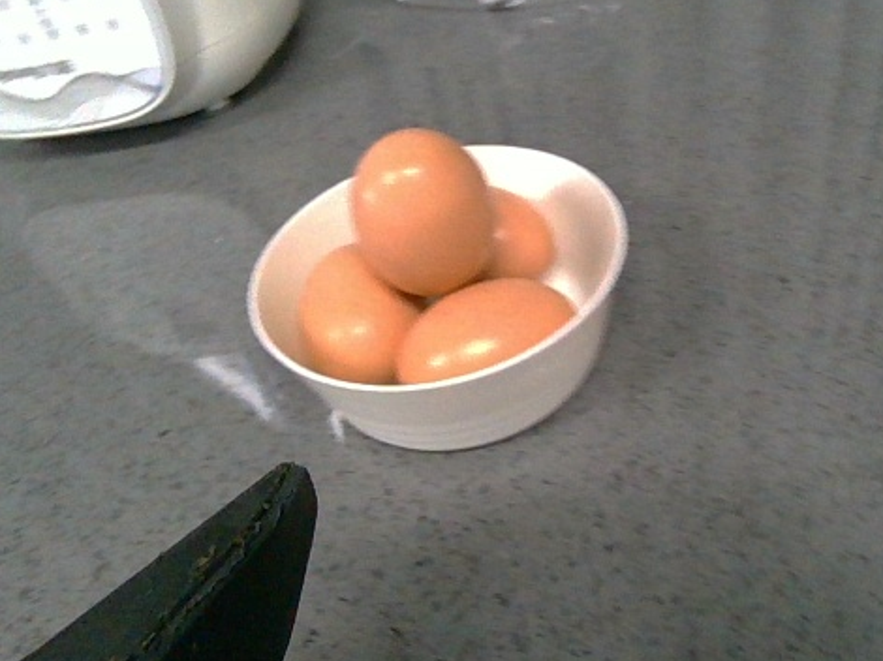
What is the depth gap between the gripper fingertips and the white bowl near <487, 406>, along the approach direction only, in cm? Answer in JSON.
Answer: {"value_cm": 8.9}
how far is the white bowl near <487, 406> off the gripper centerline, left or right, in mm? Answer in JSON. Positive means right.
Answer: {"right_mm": -23}
